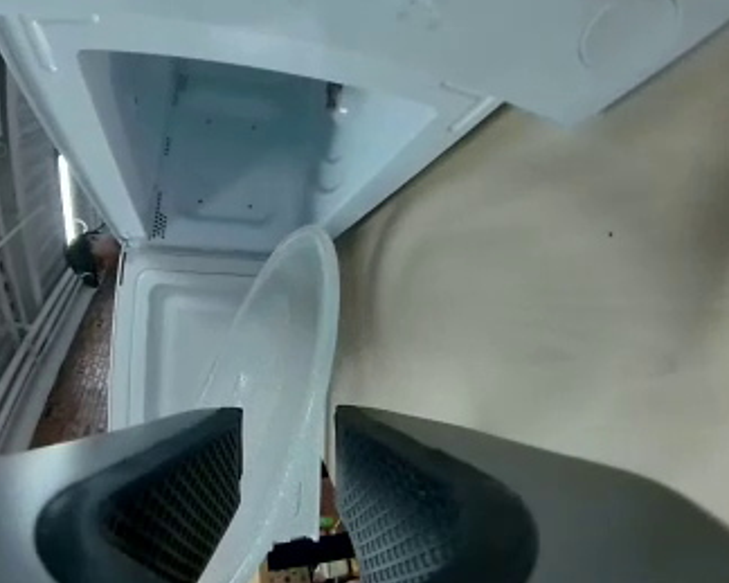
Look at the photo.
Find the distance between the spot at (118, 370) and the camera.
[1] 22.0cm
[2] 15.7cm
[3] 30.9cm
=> [3] 30.9cm
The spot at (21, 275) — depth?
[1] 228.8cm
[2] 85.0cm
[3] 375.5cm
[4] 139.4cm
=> [1] 228.8cm
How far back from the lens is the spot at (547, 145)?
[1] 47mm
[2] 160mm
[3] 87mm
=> [2] 160mm
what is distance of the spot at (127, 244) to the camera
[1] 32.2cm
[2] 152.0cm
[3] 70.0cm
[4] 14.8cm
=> [1] 32.2cm
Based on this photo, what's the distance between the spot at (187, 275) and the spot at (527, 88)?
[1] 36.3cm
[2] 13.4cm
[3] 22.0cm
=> [1] 36.3cm
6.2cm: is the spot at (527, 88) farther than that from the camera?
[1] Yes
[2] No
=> [1] Yes
